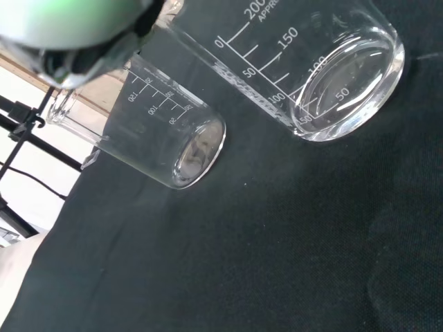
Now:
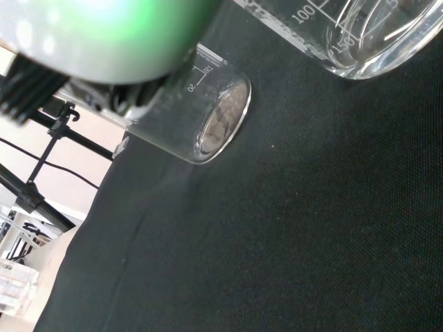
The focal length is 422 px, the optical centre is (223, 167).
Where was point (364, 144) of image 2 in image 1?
[315, 194]
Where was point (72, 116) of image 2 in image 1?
[37, 123]
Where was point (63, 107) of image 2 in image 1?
[29, 114]
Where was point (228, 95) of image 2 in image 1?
[204, 130]
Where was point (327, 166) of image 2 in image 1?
[288, 207]
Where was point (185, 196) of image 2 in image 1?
[163, 216]
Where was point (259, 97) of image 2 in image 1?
[232, 137]
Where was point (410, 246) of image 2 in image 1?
[342, 272]
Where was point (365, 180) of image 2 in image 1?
[315, 221]
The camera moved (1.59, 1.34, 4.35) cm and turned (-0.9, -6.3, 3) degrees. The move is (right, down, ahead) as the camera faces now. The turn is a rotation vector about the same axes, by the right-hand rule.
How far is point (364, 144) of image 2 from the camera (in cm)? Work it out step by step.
Match in image 1: (315, 194)
Lens distortion: small
Without the rotation = (315, 194) rotated by (0.9, 6.3, -3) degrees = (366, 182)
Disparity in y = 182 − 144 = 38 px
Pixels from centre = 182 − 167 = 15 px
Depth = (focal length × move down − pixels from centre × move ahead) / disparity = (422 × 1.34 − 15 × 4.35) / 38 = (565.48 − 65.25) / 38 = 500.23 / 38 = 13.2 cm
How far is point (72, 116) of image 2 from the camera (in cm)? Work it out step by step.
Match in image 1: (37, 123)
Lens distortion: small
Without the rotation = (37, 123) rotated by (0.9, 6.3, -3) degrees = (88, 126)
Disparity in x = 88 − 72 = 16 px
Pixels from centre = 88 − 223 = -135 px
Depth = (focal length × move right − pixels from centre × move ahead) / disparity = (422 × 1.59 − (-135) × 4.35) / 16 = (670.98 − (-587.25)) / 16 = 1258.23 / 16 = 78.6 cm
